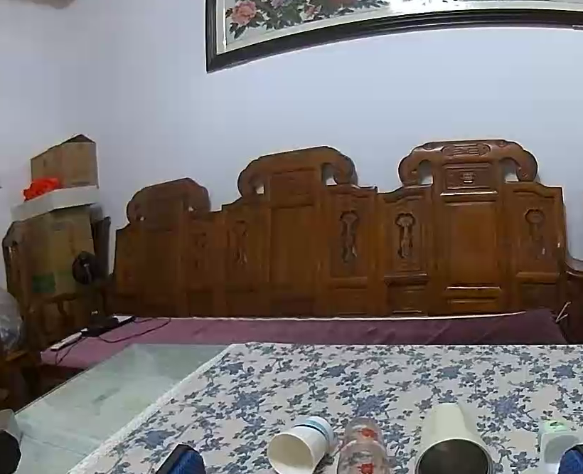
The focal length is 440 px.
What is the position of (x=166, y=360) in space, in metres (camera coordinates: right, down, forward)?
(-0.336, 0.305, 1.086)

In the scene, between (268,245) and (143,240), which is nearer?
(268,245)

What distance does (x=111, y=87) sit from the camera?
2.31 meters

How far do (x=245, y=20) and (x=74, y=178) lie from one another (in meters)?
1.22

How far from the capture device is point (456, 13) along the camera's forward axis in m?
1.53

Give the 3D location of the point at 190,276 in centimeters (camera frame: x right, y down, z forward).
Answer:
(-47.9, 17.0, 202.7)

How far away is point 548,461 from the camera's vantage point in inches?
16.33

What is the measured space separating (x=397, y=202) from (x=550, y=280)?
0.65 metres

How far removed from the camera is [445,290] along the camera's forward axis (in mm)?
1527

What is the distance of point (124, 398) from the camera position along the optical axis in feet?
2.85

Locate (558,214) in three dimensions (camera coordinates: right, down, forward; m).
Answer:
(0.957, -0.120, 1.389)

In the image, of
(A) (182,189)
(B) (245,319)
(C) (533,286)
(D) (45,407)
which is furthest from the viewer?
(A) (182,189)

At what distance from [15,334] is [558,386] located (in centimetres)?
214.0

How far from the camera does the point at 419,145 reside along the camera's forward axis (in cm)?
165.0

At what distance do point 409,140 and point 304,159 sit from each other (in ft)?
1.43

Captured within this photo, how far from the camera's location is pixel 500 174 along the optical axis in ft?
4.92

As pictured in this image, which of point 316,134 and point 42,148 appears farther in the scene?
point 42,148

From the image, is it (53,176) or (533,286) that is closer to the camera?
(533,286)

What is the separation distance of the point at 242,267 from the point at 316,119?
703 millimetres

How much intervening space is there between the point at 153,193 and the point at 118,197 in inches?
12.18

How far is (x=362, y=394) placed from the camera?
0.74 metres

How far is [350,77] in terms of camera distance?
1749 millimetres

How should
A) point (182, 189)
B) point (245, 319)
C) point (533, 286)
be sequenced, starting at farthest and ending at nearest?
point (182, 189) > point (245, 319) > point (533, 286)
